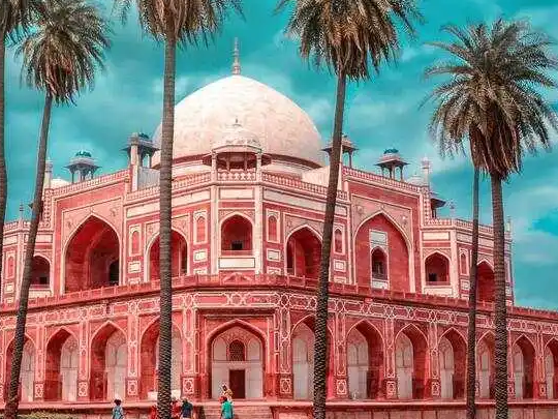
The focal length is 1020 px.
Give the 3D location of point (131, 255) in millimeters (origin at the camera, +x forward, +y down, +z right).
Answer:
(53081, 2370, -7700)

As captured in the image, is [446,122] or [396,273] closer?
[446,122]

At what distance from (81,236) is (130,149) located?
19.1 feet

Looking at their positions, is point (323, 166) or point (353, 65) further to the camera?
point (323, 166)

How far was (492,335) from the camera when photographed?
51.2m

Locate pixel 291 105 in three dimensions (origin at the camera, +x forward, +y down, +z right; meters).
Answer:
(62.20, -6.41, 0.79)

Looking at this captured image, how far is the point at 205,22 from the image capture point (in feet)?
88.0

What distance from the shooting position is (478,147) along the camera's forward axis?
33.6 meters

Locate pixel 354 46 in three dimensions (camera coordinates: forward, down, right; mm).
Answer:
(26579, -4286, 1992)

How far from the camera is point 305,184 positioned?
5283 centimetres

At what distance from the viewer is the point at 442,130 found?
111 feet

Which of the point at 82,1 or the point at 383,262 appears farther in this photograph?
the point at 383,262

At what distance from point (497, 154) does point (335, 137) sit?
9119 mm

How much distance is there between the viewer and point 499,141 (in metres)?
33.2

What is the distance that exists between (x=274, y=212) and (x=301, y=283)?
9.50 m

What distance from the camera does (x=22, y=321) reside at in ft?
103

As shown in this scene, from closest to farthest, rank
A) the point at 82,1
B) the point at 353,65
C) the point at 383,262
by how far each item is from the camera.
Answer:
the point at 353,65 → the point at 82,1 → the point at 383,262

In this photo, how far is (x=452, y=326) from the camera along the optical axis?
4839cm

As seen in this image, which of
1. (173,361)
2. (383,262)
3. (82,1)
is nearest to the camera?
(82,1)

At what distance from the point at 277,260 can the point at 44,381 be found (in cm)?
1245

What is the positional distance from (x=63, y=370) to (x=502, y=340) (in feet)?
75.7

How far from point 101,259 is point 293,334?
68.4ft

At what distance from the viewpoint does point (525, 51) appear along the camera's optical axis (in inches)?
1308
